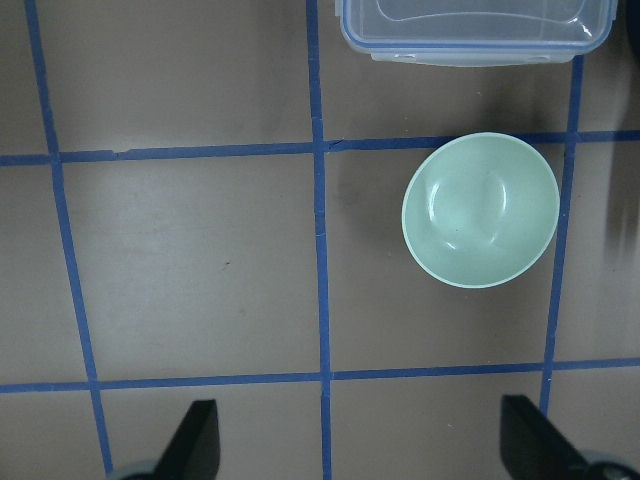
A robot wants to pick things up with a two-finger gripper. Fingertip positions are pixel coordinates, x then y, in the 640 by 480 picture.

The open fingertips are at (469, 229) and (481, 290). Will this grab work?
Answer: Yes

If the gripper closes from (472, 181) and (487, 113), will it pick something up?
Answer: Yes

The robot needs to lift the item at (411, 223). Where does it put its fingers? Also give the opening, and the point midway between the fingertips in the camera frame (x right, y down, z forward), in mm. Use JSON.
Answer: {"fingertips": [[424, 279], [453, 230]], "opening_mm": 54, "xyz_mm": [110, 14, 440]}

